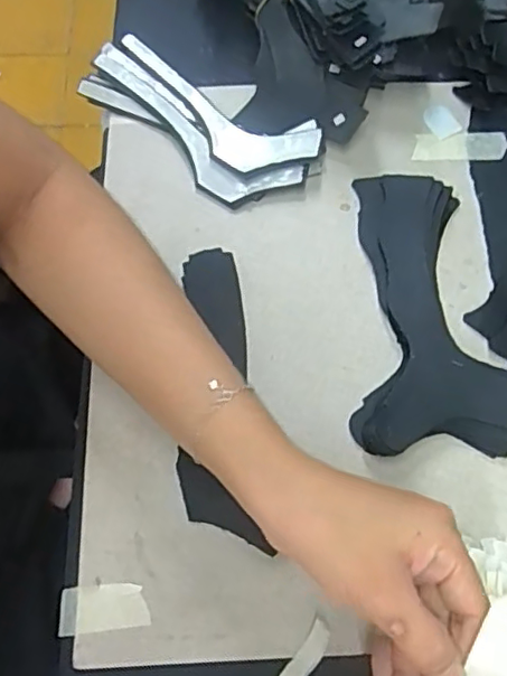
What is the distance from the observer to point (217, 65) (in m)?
0.482

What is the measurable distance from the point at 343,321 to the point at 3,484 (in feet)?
0.841

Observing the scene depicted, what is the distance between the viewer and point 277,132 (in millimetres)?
448

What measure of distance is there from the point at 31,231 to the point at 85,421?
0.127 metres

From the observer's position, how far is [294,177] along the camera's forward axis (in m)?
0.436

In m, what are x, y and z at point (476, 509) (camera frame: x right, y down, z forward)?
(0.135, 0.102, 0.382)

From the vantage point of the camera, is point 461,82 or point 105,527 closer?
point 105,527

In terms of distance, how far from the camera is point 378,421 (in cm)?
37.9

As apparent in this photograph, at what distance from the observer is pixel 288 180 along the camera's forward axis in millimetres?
437

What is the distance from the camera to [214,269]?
43.1 cm

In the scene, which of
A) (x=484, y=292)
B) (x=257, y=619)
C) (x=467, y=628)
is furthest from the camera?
(x=484, y=292)

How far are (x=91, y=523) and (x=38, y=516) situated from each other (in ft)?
0.426

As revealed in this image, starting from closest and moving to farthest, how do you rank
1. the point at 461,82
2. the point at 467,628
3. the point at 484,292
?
the point at 467,628 < the point at 484,292 < the point at 461,82

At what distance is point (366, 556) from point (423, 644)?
0.134ft

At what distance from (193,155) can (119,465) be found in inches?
8.77

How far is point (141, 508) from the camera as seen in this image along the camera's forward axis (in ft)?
1.256

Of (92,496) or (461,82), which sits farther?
(461,82)

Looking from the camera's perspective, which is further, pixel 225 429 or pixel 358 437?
pixel 358 437

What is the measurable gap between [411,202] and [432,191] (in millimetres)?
17

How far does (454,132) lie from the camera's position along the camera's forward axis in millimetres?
462

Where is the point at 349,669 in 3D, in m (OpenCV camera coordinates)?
(0.053, 0.179, 0.351)

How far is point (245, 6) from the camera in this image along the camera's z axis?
0.463 meters

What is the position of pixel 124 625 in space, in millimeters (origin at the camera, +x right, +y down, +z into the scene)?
(-71, 158, 363)
